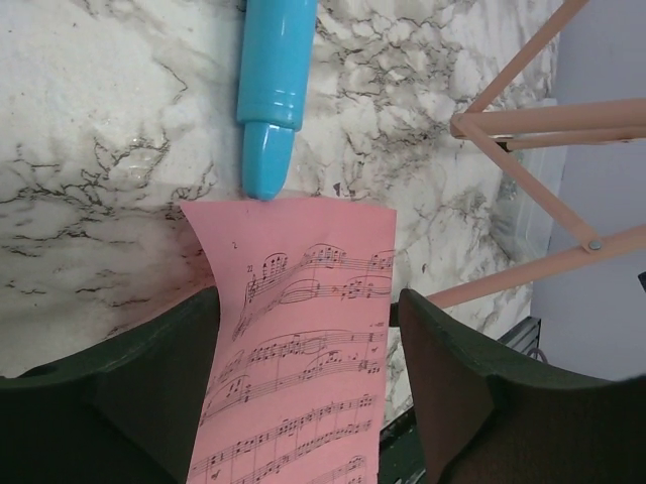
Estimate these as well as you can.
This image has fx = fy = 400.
**In terms of distance to the camera, which is greater: the spot at <369, 154> or the spot at <226, 126>?
[A] the spot at <369, 154>
[B] the spot at <226, 126>**
A

**Need to know the nearer one: the spot at <567, 225> or the spot at <46, 382>.
[A] the spot at <567, 225>
[B] the spot at <46, 382>**
B

**Tell me: the spot at <7, 189> or the spot at <423, 230>, which is nearer the camera?
[A] the spot at <423, 230>
[B] the spot at <7, 189>**
B

